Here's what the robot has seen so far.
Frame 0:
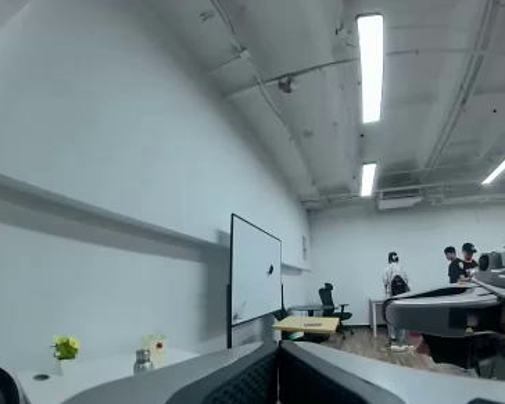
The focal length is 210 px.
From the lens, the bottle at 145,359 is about fifty-eight centimetres away.
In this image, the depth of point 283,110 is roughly two hundred eighty-five centimetres.
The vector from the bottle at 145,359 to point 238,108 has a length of two hundred seventy centimetres.
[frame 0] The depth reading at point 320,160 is three hundred ninety-seven centimetres.
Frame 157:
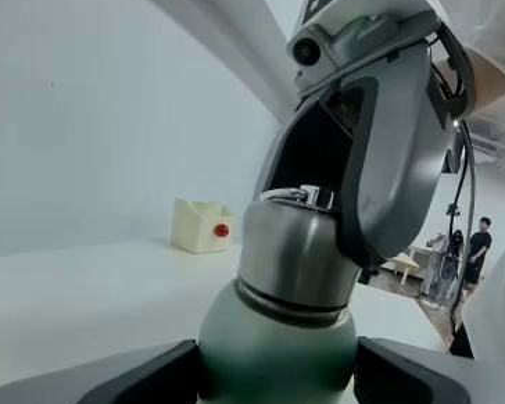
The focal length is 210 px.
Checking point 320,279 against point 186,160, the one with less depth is point 320,279.
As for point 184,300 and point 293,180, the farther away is point 184,300.
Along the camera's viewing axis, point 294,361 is seven centimetres out.
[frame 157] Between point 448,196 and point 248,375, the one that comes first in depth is point 248,375.
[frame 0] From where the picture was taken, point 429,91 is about two hundred seventeen centimetres away.
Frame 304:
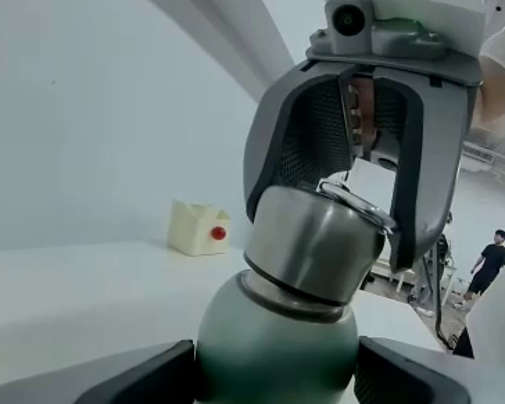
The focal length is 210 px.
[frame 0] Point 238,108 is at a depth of two hundred sixty-four centimetres.
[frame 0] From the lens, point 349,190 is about five hundred five centimetres away.
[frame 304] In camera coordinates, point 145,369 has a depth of six centimetres.
